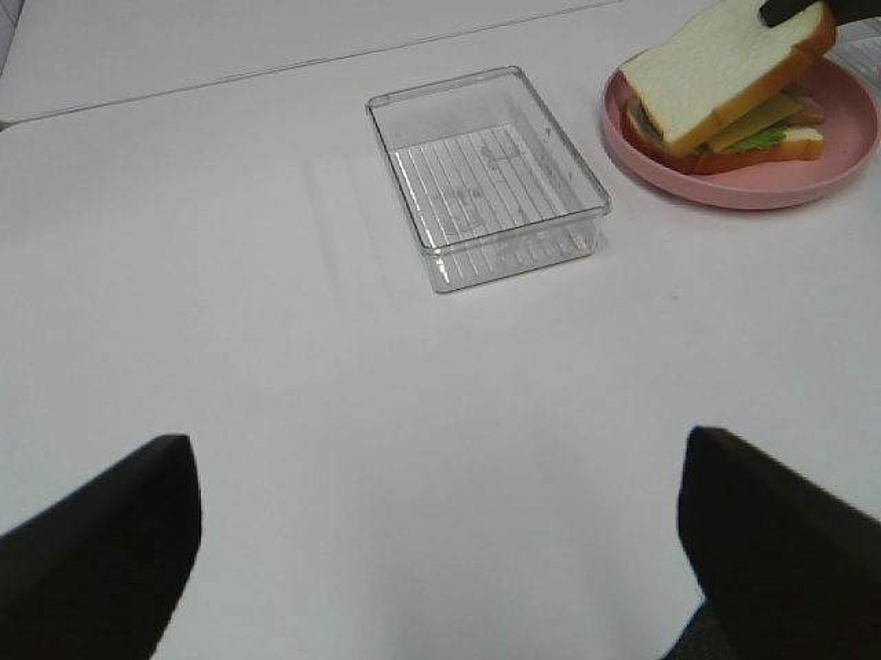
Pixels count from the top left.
> lateral/vertical alignment correction for the sandwich at (x=713, y=106)
[A] left by 8.0 inches / down by 1.1 inches
[B] right by 8.0 inches / up by 1.1 inches
[C] right by 8.0 inches / down by 1.1 inches
[D] left by 8.0 inches / up by 1.1 inches
[B]
> Give me the range from the camera to the sandwich at (x=713, y=106).
[A] 32.5 inches
[B] 19.2 inches
[B]
